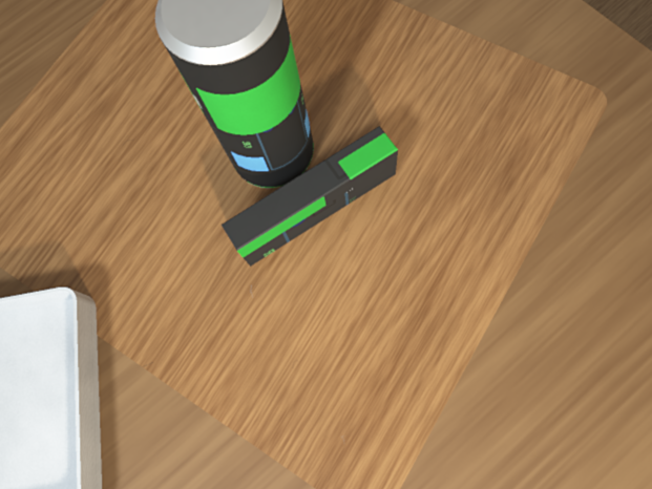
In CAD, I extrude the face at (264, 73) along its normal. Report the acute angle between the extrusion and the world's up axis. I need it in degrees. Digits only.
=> 90
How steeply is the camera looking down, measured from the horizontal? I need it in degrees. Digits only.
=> 72
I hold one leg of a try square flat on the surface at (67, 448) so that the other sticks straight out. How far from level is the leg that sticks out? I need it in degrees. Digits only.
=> 90
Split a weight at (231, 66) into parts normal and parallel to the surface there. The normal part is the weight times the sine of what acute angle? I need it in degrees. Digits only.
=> 1
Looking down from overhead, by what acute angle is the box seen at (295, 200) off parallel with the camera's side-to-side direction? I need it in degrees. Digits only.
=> 33
